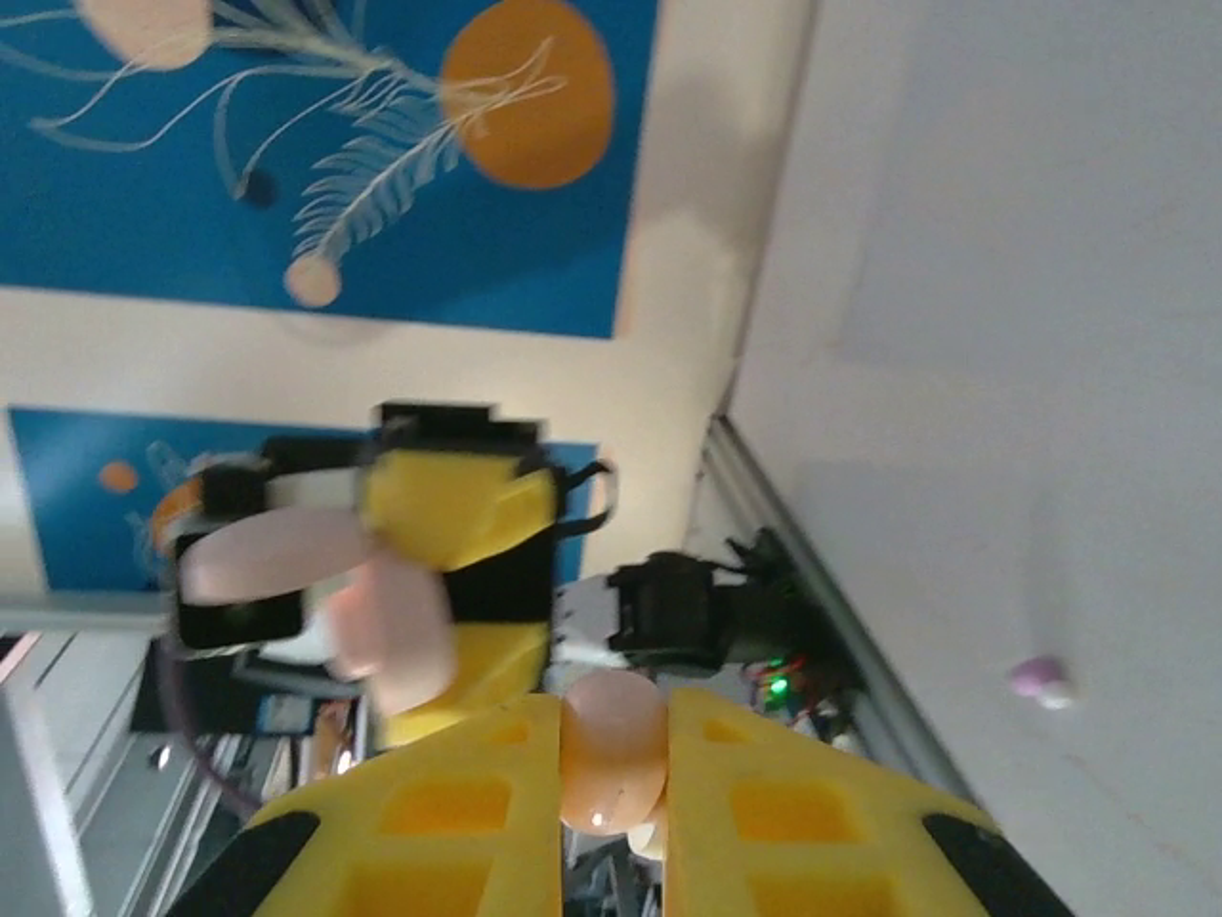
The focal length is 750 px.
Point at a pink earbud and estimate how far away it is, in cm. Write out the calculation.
Position in the image: (611, 746)
Edge pixels: (613, 671), (613, 833)
Size in pixels = 833 - 671 = 162 px
Physical size ≈ 1.9 cm
Depth = focal length * physical size / size in pixels = 750 * 1.9 / 162 = 8.8 cm
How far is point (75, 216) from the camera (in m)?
0.682
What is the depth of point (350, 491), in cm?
26.8
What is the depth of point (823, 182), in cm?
60.9
